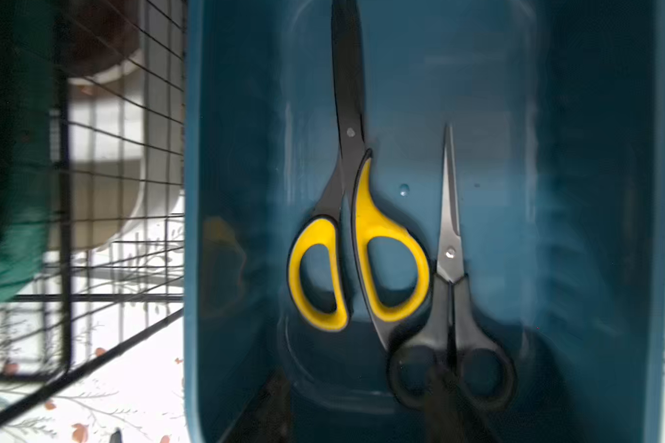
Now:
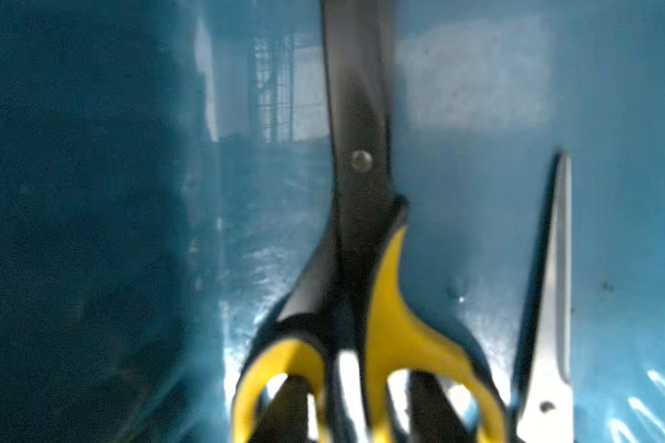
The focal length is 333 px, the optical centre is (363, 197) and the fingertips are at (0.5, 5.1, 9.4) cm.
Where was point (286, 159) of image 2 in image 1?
[319, 136]
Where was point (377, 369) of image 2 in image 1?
[361, 234]
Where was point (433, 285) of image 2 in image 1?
[389, 190]
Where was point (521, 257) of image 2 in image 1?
[431, 173]
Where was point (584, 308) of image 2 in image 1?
[467, 197]
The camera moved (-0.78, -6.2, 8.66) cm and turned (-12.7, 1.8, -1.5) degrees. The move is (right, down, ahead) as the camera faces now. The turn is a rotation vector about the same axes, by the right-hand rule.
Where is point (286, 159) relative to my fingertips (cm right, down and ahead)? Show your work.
In image 1: (319, 136)
Lens distortion: small
Without the rotation = (319, 136) rotated by (12.7, -1.8, 1.5) degrees = (308, 53)
Disparity in y = 53 - 159 = -106 px
Pixels from centre = 53 - 197 = -144 px
Depth = (focal length * move down - pixels from centre * move ahead) / disparity = (333 * (-6.2) - (-144) * 8.66) / (-106) = (-2064.6 - (-1247.04)) / (-106) = -817.56 / (-106) = 7.7 cm
Right of the camera = (x - centre x) * depth / focal length = (286 - 363) * 7.7 / 333 = -1.8 cm
Down from the camera = (y - centre y) * depth / focal length = (159 - 197) * 7.7 / 333 = -0.9 cm
From the fingertips = (right, down, depth) - fingertips = (-1.8, -0.9, 7.7) - (0.5, 5.1, 9.4) = (-2.3, -6.0, -1.7) cm
Would closing now pinch that exact spot? no
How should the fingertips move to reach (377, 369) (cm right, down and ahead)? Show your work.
In image 1: (361, 234)
Lens distortion: small
Without the rotation = (361, 234) rotated by (12.7, -1.8, 1.5) degrees = (350, 160)
Disparity in y = 160 - 369 = -209 px
Pixels from centre = 160 - 197 = -37 px
Depth = (focal length * move down - pixels from centre * move ahead) / disparity = (333 * (-6.2) - (-37) * 8.66) / (-209) = (-2064.6 - (-320.42)) / (-209) = -1744.18 / (-209) = 8.3 cm
Right of the camera ~ 0.4 cm
Down from the camera ~ 4.0 cm
From the fingertips = (right, down, depth) - fingertips = (0.4, 4.0, 8.3) - (0.5, 5.1, 9.4) = (-0.1, -1.1, -1.1) cm
Would closing now pinch that exact spot? maybe
